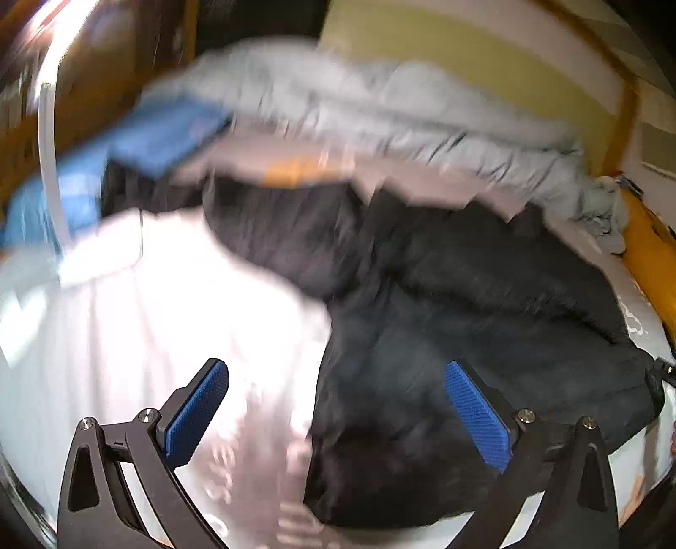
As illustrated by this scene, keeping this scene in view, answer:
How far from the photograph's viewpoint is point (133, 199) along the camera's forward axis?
28.4 centimetres

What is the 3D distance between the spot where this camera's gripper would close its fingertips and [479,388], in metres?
0.072

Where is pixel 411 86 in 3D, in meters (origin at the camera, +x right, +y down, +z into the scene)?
(0.191, -0.513, 0.506)

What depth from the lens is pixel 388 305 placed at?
0.223m

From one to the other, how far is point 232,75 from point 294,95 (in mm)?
191

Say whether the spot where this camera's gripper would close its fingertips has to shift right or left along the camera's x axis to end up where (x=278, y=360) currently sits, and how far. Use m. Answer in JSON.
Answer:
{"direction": "left", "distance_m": 0.046}

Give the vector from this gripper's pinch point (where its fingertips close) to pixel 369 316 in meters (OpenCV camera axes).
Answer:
(0.026, -0.009, 0.078)

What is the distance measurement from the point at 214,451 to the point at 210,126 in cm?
67.7

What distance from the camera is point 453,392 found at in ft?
0.328

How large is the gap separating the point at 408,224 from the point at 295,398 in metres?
0.255

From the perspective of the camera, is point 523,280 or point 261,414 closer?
point 261,414

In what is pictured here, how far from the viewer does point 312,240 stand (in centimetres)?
24.8

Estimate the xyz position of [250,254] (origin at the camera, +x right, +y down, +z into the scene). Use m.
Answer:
(-0.086, -0.030, 0.246)

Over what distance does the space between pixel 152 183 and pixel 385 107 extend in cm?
52.8

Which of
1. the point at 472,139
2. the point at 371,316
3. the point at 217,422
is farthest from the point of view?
the point at 472,139

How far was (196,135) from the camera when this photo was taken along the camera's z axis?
0.466 meters

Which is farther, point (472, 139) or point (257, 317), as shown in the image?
point (472, 139)

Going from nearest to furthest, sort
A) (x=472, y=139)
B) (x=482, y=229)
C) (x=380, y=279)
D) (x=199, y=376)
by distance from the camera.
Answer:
(x=199, y=376) < (x=380, y=279) < (x=482, y=229) < (x=472, y=139)

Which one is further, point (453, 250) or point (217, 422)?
point (453, 250)

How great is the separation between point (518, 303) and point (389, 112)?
52.2 centimetres

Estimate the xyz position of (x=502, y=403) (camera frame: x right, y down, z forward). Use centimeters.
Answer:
(5.7, 4.1, 7.0)

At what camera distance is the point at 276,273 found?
0.790 ft

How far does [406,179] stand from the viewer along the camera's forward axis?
497 millimetres

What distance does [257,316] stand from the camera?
21.6cm

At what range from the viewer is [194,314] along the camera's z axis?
20.6 cm

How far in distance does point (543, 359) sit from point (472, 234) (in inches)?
8.59

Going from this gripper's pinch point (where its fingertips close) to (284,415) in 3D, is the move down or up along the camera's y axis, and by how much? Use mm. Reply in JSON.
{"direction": "down", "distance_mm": 56}
